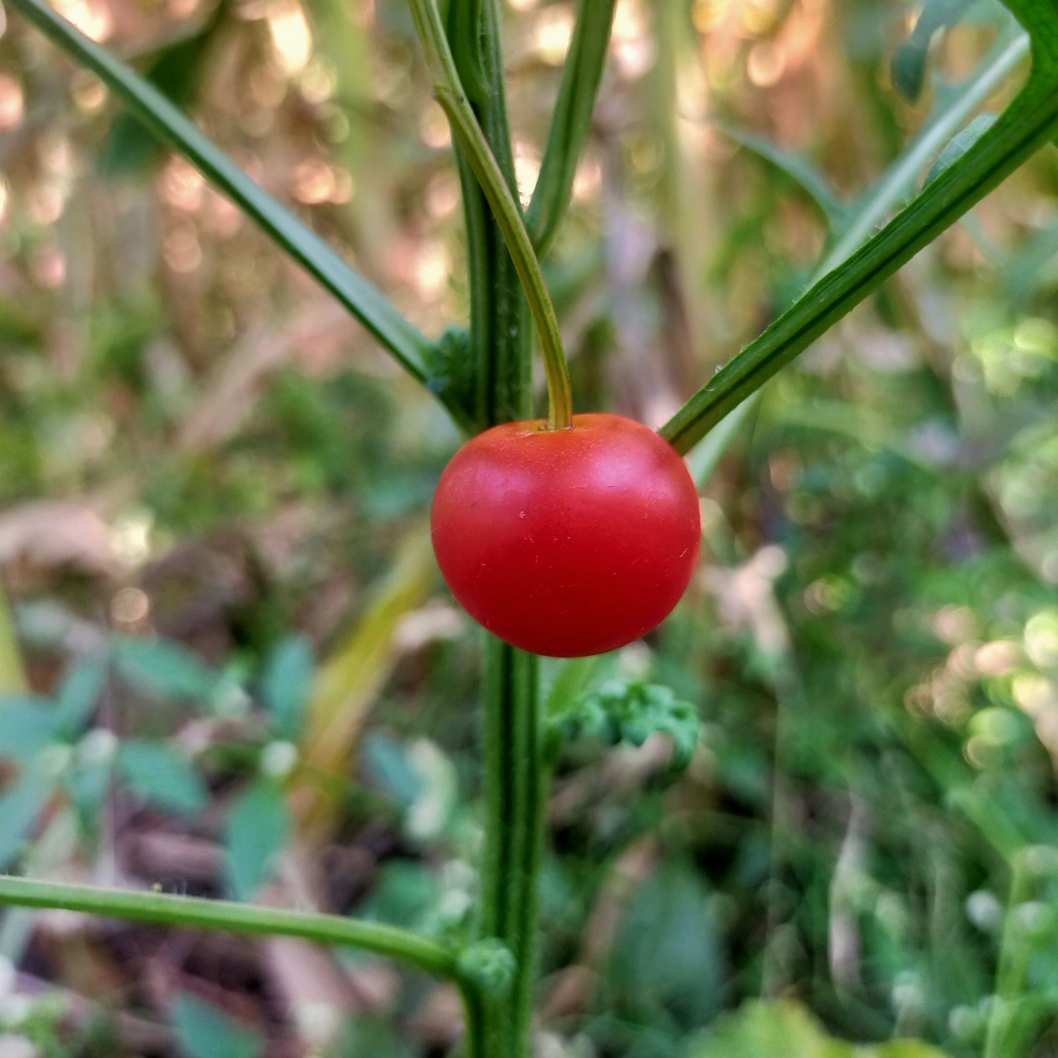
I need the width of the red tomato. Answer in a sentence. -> Measured across, the red tomato comes to 0.020 m.
